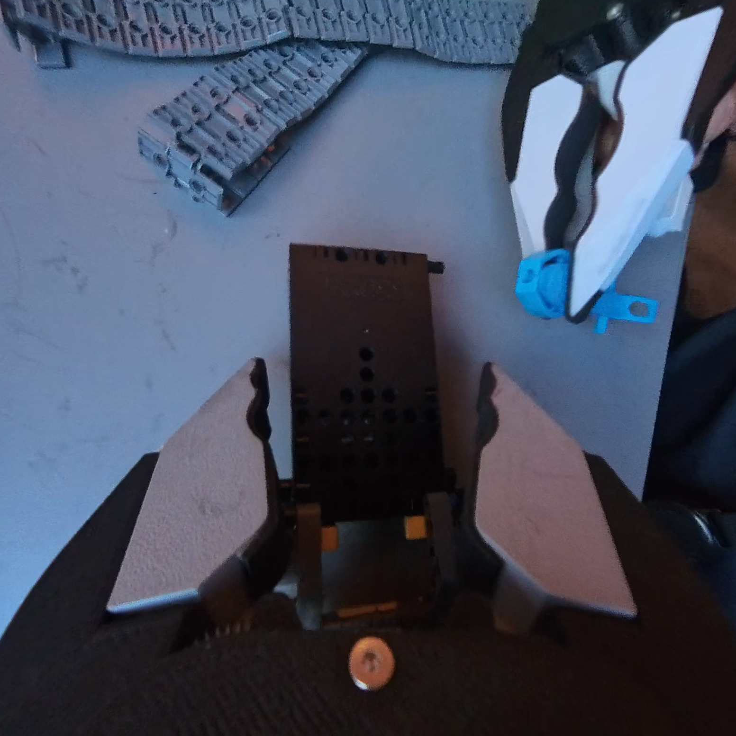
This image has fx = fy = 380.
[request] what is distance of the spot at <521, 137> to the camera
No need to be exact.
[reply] About 0.18 m.
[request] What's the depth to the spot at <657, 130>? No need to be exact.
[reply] About 0.14 m.
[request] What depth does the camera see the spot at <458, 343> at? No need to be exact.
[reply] About 0.19 m.
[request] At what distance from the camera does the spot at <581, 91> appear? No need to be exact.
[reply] About 0.16 m.
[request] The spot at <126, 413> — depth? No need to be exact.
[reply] About 0.15 m.
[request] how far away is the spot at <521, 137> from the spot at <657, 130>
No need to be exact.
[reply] About 0.06 m.
